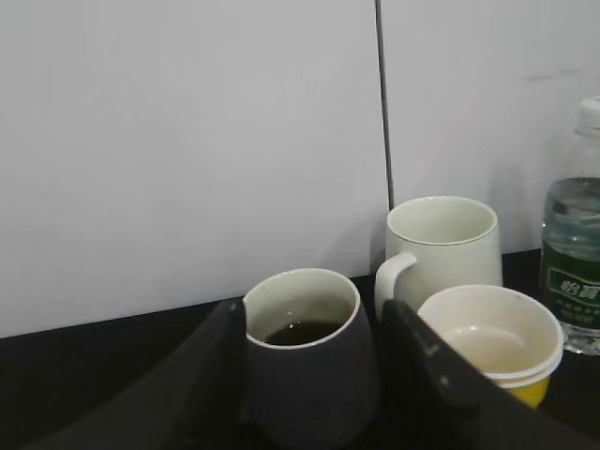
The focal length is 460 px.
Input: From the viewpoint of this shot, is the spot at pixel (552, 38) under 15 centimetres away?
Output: No.
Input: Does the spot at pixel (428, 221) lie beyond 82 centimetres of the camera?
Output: No.
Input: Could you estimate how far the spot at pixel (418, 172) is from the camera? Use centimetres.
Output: 39.9 centimetres.
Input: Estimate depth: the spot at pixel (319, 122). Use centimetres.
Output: 37.4 centimetres.
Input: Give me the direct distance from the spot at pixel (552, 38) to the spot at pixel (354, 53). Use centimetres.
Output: 15.5 centimetres.
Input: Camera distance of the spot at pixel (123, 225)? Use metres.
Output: 0.401 metres.
